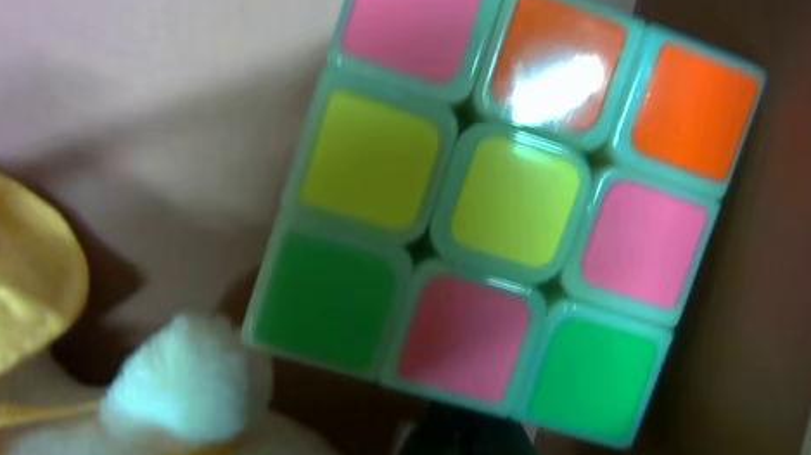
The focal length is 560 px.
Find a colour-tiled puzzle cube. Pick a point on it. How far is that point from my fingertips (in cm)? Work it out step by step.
Where the fingertips would meet: at (459, 416), depth ≈ 9.5 cm
Colour-tiled puzzle cube: at (528, 125), depth ≈ 7.4 cm
Forward = object depth − fingertip depth = 7.4 − 9.5 = -2.1 cm
Right of the fingertips ≈ 0.9 cm
Down from the fingertips ≈ -4.6 cm
Straight-line distance = √(forward² + right² + down²) = √((-2.1)² + 0.9² + (-4.6)²) = 5.1 cm
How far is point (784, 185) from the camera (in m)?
0.07
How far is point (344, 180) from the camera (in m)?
0.07
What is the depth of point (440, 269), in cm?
7.6
